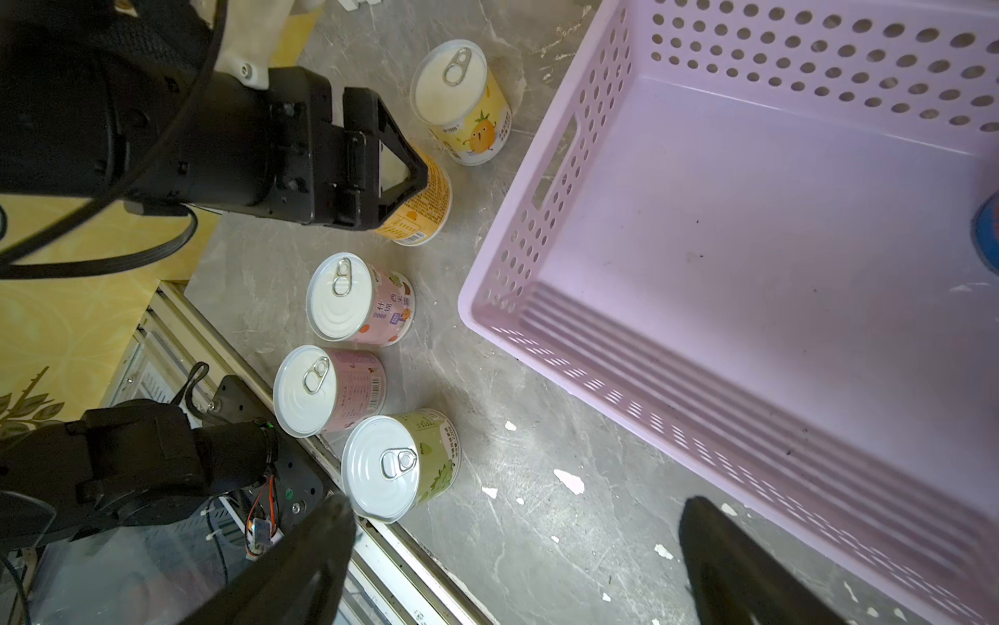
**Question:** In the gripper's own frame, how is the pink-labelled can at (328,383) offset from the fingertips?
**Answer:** In the end effector's own frame, reaching the pink-labelled can at (328,383) takes a move of 15.8 centimeters left, 9.7 centimeters down and 18.2 centimeters forward.

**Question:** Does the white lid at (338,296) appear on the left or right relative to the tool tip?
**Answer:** Relative to my fingers, the white lid at (338,296) is on my left.

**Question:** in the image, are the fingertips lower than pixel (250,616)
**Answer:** No.

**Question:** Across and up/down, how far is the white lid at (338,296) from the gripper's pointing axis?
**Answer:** In the tool frame, pointing the fingers straight at the white lid at (338,296) calls for a shift of 15.3 centimeters left and 3.8 centimeters down.

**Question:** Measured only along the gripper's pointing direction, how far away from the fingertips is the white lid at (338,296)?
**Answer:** For the fingertips to be even with the white lid at (338,296), the arm must advance 22.2 centimeters.

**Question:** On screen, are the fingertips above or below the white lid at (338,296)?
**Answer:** The fingertips appear below the white lid at (338,296) in the picture.

